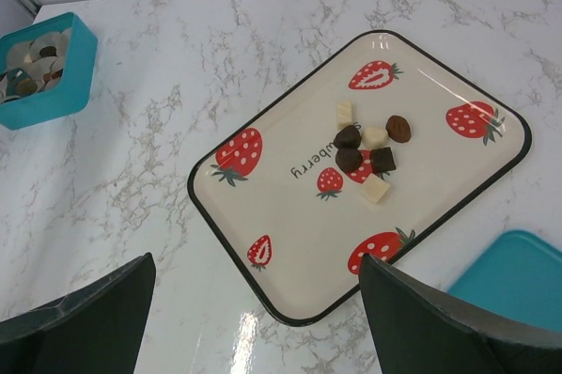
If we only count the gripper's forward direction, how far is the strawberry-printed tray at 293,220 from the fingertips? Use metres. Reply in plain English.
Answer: Along the gripper's pointing direction, the strawberry-printed tray at 293,220 lies ahead of the fingertips by 0.205 metres.
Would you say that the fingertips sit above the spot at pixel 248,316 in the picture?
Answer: Yes.
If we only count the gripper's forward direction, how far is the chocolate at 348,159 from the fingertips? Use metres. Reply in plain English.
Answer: Along the gripper's pointing direction, the chocolate at 348,159 lies ahead of the fingertips by 0.258 metres.
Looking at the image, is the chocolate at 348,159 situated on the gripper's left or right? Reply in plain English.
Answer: In this image, the chocolate at 348,159 sits on the gripper's right.
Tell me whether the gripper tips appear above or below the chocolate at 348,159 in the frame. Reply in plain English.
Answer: In the frame, the gripper tips are below the chocolate at 348,159.
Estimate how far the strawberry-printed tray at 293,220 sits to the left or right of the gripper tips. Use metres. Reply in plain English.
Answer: Taken left-right from the claw, the strawberry-printed tray at 293,220 is located 0.045 metres to the right.
